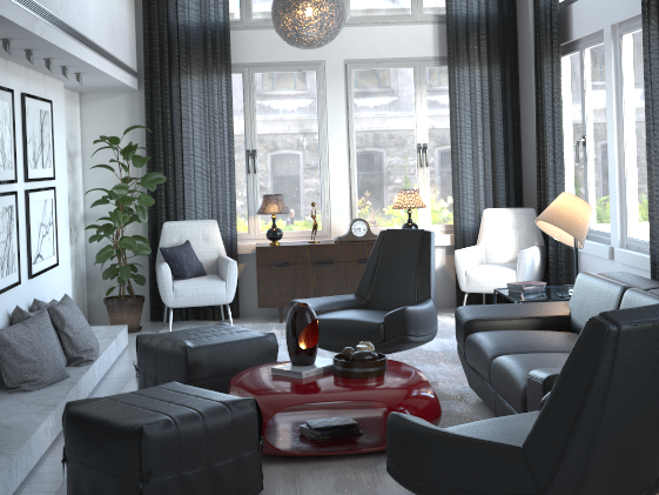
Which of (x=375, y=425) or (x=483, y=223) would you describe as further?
(x=483, y=223)

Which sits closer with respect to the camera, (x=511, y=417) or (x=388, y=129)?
(x=511, y=417)

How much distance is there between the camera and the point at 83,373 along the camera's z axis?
5732mm

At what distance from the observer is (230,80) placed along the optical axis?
329 inches

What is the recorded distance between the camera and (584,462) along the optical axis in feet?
9.71

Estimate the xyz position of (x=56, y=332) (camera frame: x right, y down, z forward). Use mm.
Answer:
(-1575, 485, 6041)

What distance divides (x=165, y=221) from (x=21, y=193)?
2.47 m

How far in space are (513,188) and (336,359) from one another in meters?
4.33

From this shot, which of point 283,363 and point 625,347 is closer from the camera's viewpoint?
point 625,347

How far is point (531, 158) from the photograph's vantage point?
8681 mm

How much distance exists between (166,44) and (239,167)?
45.9 inches

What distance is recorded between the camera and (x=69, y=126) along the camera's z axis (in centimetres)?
802

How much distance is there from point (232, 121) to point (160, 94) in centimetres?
62

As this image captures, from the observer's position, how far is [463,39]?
27.7ft

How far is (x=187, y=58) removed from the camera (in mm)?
8344

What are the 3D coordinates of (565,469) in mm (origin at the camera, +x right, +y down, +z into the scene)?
(656, 614, 2961)

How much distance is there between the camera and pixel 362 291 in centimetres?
649

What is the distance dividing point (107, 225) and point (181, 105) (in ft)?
3.79

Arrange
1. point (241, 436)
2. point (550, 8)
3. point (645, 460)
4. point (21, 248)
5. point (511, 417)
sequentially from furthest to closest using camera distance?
1. point (550, 8)
2. point (21, 248)
3. point (241, 436)
4. point (511, 417)
5. point (645, 460)

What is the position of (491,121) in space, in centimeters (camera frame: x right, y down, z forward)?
(133, -103, 851)

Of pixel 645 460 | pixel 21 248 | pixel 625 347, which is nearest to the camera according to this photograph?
pixel 625 347

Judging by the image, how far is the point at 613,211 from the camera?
700 centimetres

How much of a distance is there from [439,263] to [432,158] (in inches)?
34.7
